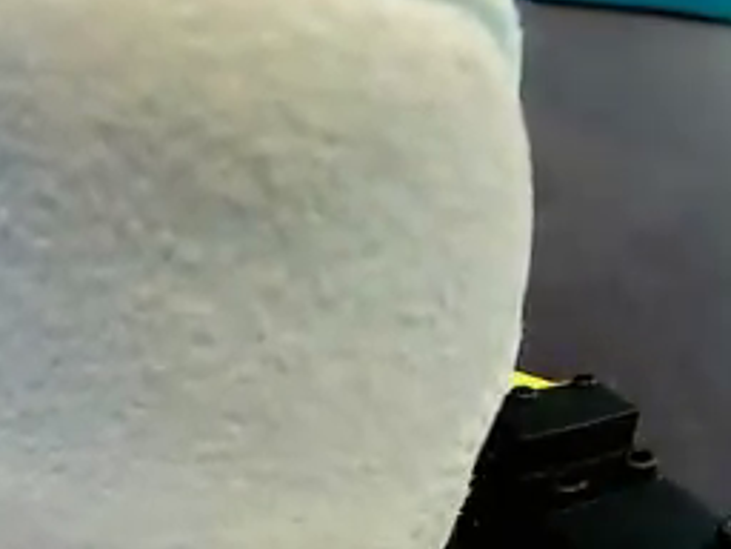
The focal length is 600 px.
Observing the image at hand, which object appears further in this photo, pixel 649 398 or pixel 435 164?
pixel 649 398

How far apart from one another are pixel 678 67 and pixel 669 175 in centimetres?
14.1

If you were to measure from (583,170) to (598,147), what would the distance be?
23mm

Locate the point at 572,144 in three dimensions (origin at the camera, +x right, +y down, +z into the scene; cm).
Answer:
(9.1, -5.0, 24.6)

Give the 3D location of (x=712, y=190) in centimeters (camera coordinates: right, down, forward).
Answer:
(15.9, -2.6, 23.9)

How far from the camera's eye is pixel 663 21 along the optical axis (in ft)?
1.299

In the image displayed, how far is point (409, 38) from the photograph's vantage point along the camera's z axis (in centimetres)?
4.4

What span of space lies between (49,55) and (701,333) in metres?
0.201

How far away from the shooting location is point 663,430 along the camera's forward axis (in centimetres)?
15.2

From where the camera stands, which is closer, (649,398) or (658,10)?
(649,398)

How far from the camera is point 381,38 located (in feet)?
0.142

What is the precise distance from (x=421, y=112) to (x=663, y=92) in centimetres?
31.5

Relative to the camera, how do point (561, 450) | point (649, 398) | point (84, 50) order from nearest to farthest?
point (84, 50) < point (561, 450) < point (649, 398)

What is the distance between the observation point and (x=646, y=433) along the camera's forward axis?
15.1cm

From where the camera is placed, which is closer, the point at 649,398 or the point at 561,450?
the point at 561,450

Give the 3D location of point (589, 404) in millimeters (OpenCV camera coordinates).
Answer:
(33, 20, 82)

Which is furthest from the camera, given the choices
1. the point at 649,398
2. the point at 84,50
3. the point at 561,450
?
the point at 649,398

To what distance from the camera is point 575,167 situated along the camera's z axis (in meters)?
0.234

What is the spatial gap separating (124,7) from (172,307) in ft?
0.076

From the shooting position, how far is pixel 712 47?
37.5cm

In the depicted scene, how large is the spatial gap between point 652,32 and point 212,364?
0.425 m

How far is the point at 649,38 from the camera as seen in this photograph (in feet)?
1.184

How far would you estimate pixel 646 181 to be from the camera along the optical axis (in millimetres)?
236
